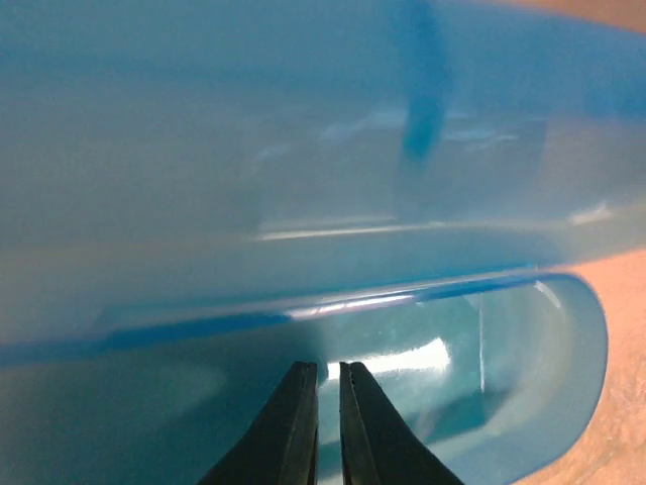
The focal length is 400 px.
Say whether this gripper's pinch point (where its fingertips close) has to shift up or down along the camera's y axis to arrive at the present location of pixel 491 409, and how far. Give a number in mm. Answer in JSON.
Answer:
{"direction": "down", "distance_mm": 19}

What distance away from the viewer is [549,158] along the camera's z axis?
0.139 meters

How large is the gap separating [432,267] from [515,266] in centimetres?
3.5

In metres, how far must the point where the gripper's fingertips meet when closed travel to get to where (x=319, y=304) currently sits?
0.019

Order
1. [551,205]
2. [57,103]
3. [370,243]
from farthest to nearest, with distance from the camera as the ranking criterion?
[551,205] > [370,243] > [57,103]

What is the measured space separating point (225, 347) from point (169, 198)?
37mm

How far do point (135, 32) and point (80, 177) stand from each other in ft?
0.115

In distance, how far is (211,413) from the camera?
9.2 cm

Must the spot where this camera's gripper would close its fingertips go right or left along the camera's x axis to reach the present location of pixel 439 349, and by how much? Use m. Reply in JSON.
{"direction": "right", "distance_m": 0.033}

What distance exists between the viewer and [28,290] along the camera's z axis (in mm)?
78

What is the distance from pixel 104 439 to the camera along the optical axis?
0.083 m

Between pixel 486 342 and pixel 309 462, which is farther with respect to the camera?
pixel 486 342

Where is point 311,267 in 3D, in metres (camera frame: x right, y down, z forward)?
(-0.003, 0.006, 0.102)

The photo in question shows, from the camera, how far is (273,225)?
99mm

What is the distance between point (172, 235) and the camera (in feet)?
0.293

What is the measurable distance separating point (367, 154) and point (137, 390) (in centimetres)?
8.2

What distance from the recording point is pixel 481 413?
12.3 cm

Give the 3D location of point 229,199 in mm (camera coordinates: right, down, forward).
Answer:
(-23, -11, 95)

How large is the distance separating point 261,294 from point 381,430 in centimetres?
4.5

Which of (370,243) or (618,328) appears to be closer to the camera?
(370,243)

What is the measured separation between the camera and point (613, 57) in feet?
0.509

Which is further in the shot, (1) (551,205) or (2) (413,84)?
(1) (551,205)

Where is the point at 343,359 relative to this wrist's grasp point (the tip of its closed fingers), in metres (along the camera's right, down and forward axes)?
(0.004, -0.003, 0.009)

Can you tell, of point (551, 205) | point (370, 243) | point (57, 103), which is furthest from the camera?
point (551, 205)

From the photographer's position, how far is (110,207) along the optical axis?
8.5 centimetres

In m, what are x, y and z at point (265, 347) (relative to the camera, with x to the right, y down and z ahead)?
(-0.014, 0.025, 0.096)
